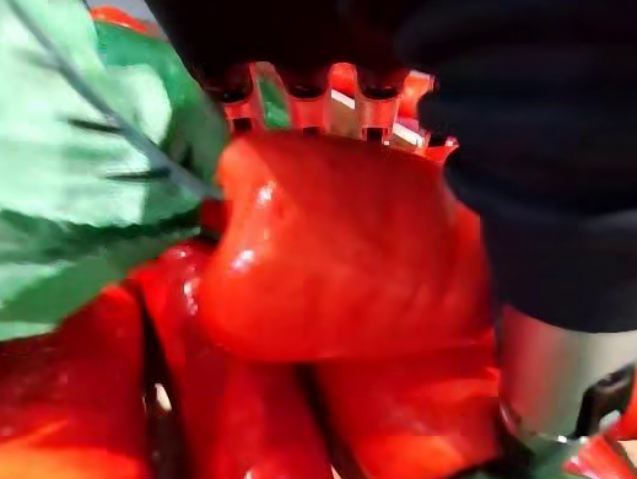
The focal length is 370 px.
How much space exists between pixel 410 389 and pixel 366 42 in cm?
8.4

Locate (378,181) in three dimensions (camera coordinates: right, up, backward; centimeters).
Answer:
(1.4, 1.4, -8.8)

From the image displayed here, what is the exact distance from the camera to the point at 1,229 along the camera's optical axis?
90 mm

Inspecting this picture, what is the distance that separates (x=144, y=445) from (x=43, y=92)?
10.3 cm

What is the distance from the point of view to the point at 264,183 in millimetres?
83

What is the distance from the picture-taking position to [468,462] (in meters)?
0.09

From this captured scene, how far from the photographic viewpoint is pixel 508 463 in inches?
3.24

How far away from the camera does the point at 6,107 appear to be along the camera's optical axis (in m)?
0.10

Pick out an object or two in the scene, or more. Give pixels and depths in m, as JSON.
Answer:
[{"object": "carrot", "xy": [329, 259], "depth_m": 0.077}]

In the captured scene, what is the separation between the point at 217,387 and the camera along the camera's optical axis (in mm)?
120

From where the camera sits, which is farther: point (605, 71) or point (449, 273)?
point (449, 273)

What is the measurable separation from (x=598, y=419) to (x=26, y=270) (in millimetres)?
128

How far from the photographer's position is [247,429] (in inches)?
4.37

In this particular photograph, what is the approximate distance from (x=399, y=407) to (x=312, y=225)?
5.8 cm

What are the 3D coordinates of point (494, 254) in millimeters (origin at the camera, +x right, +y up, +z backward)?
(32, -3, -66)

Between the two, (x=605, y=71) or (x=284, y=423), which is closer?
(x=605, y=71)

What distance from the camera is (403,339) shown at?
0.271 ft

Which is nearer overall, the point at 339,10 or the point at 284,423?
the point at 339,10
